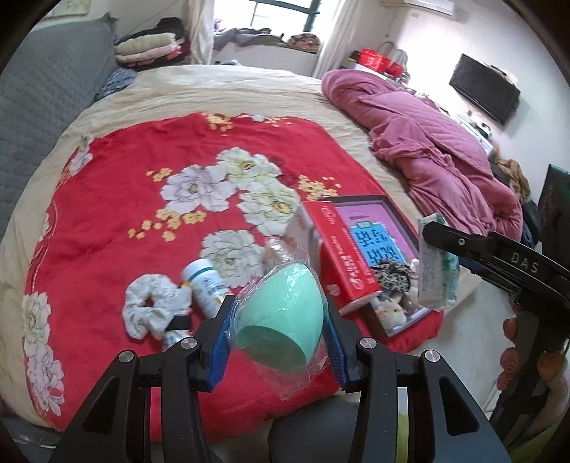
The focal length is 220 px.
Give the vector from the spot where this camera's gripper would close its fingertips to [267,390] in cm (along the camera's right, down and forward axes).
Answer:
(-1.7, 15.4, 10.9)

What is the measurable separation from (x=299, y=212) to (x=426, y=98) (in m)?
1.329

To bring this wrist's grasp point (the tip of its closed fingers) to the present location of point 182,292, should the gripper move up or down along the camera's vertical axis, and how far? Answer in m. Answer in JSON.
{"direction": "down", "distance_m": 0.028}

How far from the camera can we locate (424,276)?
0.487 ft

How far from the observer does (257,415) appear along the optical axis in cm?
22.4

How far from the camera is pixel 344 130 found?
83.3cm

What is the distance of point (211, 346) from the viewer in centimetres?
7.4

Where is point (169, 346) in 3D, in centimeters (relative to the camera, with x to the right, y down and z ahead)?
(-14.6, 13.2, 23.7)

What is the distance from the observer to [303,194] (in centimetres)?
50.2

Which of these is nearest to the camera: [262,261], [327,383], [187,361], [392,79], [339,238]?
[187,361]

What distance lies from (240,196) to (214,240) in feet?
0.413

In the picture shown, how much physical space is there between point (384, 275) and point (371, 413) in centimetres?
34.9

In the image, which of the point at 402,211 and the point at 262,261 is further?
the point at 402,211

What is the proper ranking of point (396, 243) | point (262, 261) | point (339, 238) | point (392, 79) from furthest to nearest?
point (392, 79) → point (396, 243) → point (262, 261) → point (339, 238)

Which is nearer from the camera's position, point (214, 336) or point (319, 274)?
point (214, 336)

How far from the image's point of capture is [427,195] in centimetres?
56.5

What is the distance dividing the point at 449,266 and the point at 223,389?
284mm

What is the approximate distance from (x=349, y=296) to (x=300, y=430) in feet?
0.677

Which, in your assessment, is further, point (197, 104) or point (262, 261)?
point (197, 104)

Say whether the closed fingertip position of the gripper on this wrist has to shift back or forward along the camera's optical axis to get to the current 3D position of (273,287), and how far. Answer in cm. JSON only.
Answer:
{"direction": "back", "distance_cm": 2.9}

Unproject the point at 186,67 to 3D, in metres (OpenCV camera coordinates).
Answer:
(-0.683, -1.268, 1.088)

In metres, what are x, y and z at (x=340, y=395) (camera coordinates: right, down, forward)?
(0.092, 0.236, 0.274)

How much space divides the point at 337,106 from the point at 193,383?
128.3 cm

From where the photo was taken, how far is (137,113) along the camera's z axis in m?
0.594

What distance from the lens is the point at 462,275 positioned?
491mm

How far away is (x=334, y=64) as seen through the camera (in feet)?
7.430

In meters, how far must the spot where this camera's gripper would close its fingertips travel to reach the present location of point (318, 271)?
0.195
